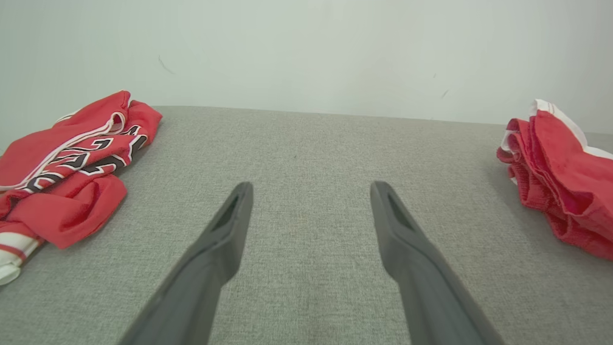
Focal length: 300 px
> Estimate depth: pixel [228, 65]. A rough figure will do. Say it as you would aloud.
fifty-six centimetres
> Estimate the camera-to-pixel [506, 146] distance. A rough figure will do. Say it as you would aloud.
twenty-nine centimetres
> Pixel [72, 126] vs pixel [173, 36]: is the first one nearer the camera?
yes
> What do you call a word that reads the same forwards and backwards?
A word that reads the same both ways is called a palindrome.
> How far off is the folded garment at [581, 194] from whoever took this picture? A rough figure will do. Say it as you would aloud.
twenty-one centimetres
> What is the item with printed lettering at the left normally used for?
wearing
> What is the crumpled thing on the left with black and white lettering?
a red sports jersey or shirt
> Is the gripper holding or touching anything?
No, the gripper is open with nothing between its fingers.
